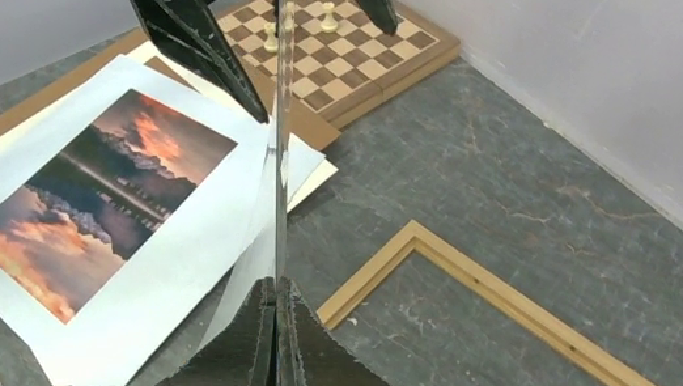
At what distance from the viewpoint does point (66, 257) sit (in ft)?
1.991

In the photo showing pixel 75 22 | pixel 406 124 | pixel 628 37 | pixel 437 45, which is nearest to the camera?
pixel 628 37

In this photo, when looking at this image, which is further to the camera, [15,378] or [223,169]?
[223,169]

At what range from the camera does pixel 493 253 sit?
2.023ft

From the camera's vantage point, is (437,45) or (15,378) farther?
(437,45)

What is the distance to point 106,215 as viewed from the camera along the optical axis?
63.7cm

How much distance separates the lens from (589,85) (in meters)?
0.672

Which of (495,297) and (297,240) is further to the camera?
(297,240)

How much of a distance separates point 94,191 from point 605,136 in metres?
0.604

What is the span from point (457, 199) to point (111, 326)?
1.323 feet

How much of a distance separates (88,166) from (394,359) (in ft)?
1.437

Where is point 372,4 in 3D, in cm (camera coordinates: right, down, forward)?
(1.6, -10.3, 31.9)

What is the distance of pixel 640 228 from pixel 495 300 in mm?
188

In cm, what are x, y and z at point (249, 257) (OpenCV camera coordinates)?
(-10.0, 6.9, 59.8)

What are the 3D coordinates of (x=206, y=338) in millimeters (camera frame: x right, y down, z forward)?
(-137, 147, 552)

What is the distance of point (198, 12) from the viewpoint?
0.265 meters

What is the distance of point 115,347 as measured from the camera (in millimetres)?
543

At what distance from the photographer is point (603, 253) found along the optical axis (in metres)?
0.616

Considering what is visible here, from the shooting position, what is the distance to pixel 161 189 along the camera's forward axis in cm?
65.5

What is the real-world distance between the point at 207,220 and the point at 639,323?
451mm

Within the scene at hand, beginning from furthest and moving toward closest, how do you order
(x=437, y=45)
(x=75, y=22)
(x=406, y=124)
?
1. (x=75, y=22)
2. (x=437, y=45)
3. (x=406, y=124)

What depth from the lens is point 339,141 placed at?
2.356ft

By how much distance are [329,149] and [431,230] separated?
167 mm
